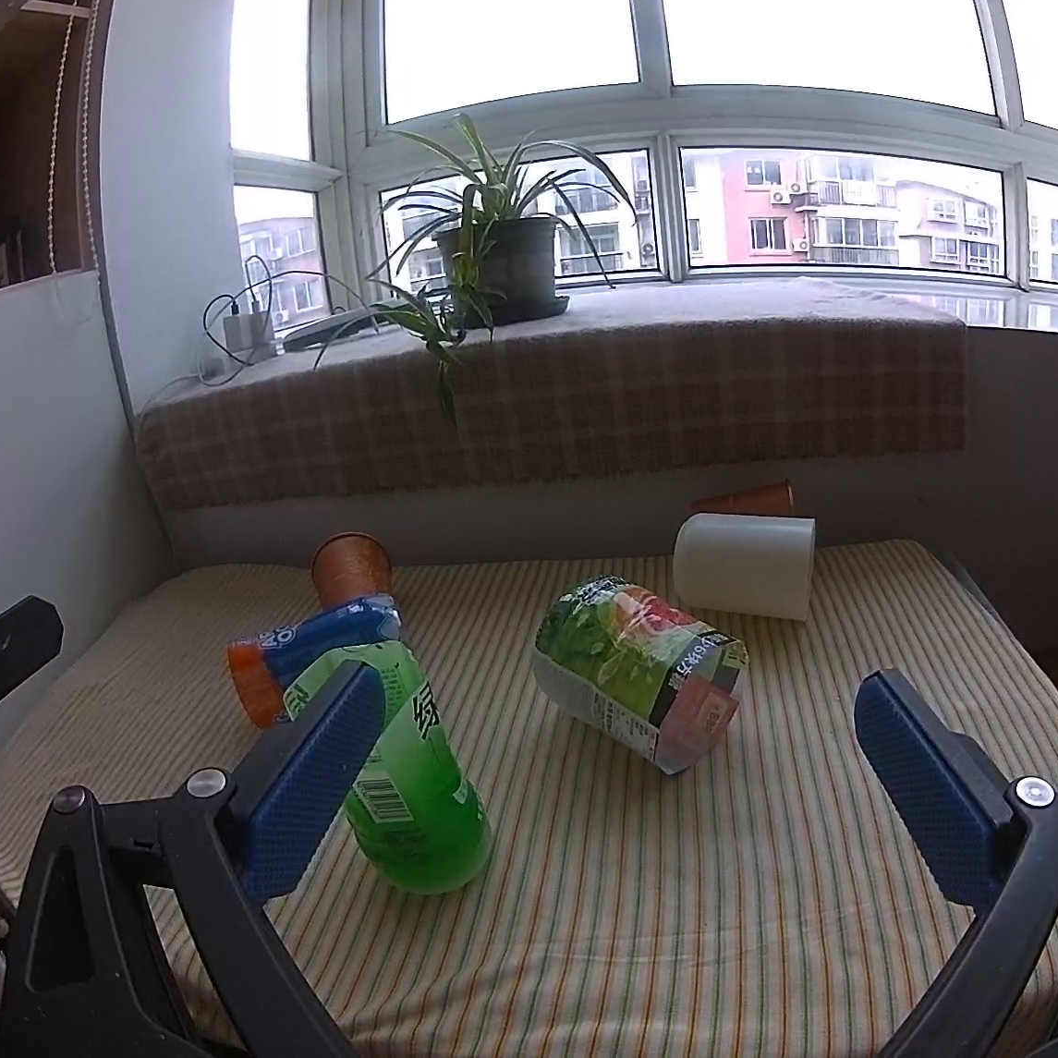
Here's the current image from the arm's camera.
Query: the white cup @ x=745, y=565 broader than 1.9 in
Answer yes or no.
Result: Yes.
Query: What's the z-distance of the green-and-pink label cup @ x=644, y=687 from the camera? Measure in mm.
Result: 261 mm.
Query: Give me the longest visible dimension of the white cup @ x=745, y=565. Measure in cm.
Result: 9.8 cm.
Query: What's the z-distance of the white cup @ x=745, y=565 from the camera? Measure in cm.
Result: 37.9 cm.
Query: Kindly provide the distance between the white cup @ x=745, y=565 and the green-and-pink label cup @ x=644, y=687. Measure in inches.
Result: 5.8 in.
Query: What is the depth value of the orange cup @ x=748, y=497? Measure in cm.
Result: 45.2 cm.
